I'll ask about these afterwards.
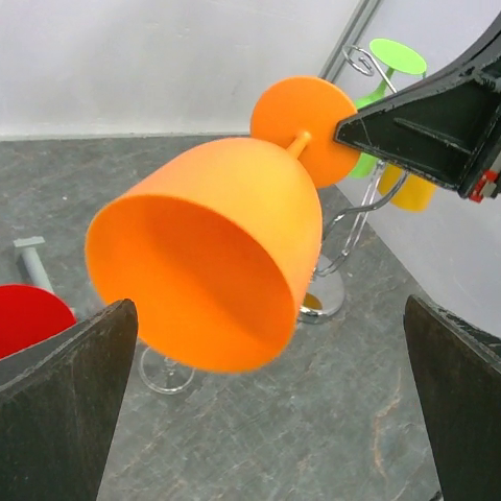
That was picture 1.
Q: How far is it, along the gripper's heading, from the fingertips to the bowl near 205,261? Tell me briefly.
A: 34 millimeters from the fingertips.
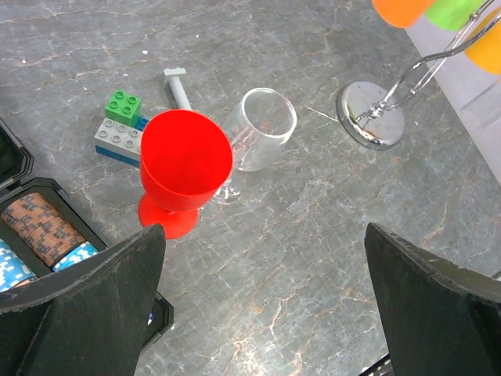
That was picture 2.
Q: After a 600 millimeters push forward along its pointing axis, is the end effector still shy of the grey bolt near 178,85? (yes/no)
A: No
